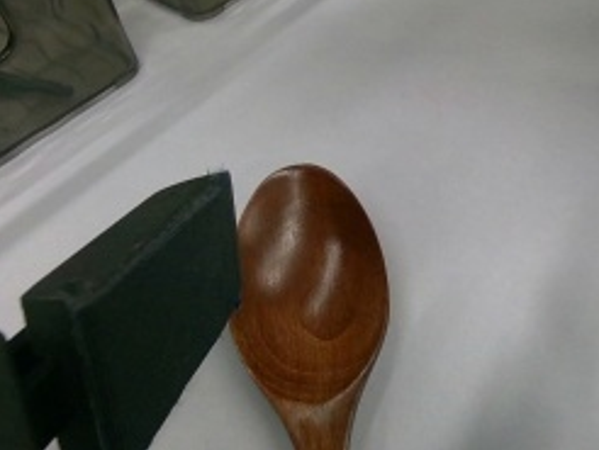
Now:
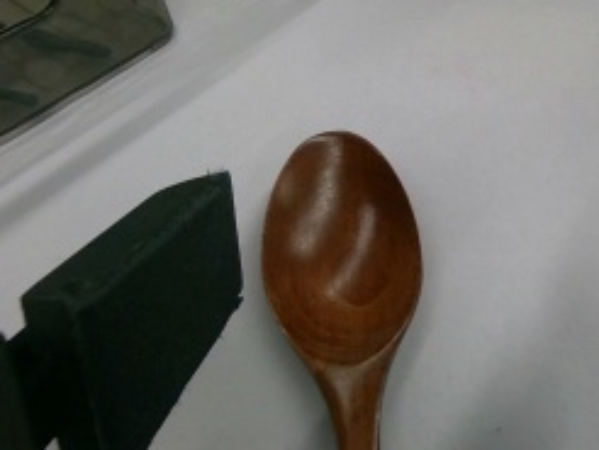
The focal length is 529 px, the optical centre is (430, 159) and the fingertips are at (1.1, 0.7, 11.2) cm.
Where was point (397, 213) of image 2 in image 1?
[363, 245]
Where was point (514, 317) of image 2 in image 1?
[488, 342]
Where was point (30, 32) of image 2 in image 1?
out of view
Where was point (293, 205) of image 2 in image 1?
[258, 241]
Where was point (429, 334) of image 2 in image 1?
[398, 366]
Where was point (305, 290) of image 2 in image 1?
[272, 327]
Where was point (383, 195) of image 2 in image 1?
[349, 228]
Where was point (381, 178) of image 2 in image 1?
[346, 211]
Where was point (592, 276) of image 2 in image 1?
[575, 290]
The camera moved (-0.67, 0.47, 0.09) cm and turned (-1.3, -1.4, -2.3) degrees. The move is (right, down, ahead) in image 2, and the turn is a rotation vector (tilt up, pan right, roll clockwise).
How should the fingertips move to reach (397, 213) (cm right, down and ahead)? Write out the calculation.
Match in image 1: (363, 245)
Lens distortion: small
Without the rotation = (363, 245) rotated by (1.3, 1.4, 2.3) degrees = (373, 230)
Disparity in x = 373 − 397 = -24 px
Pixels from centre = 373 − 430 = -57 px
Depth = (focal length × move right − pixels from centre × move ahead) / disparity = (529 × (-0.67) − (-57) × 0.09) / (-24) = (-354.43 − (-5.13)) / (-24) = -349.3 / (-24) = 14.6 cm
Right of the camera = (x − centre x) × depth / focal length = (397 − 430) × 14.6 / 529 = -0.9 cm
Down from the camera = (y − centre y) × depth / focal length = (213 − 159) × 14.6 / 529 = 1.5 cm
Offset = (right, down, depth) − fingertips = (-0.9, 1.5, 14.6) − (1.1, 0.7, 11.2) = (-2.0, 0.8, 3.4) cm
Between the fingers? no
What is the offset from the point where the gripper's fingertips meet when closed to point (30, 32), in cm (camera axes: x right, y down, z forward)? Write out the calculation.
Match in image 1: out of view, so can't triangulate
Estimated depth ≈ 16.0 cm
Right of the camera ≈ -12.3 cm
Down from the camera ≈ -3.9 cm
Offset = (right, down, depth) − fingertips = (-12.3, -3.9, 16.0) − (1.1, 0.7, 11.2) = (-13.4, -4.6, 4.8) cm
Between the fingers? no
